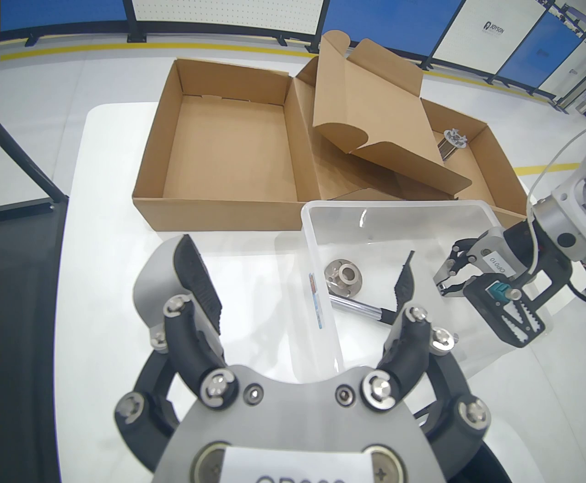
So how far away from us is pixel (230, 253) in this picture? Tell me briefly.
0.309 meters or so.

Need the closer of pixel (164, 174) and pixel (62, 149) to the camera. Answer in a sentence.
Pixel (164, 174) is closest.

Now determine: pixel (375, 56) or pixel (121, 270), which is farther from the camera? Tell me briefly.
Pixel (375, 56).

